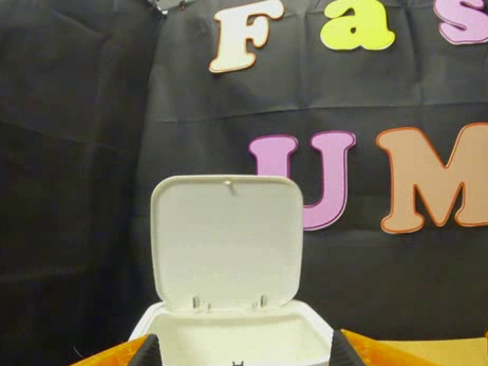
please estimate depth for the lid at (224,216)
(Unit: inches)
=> 16.5 in
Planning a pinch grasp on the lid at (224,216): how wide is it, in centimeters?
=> 19.6 cm
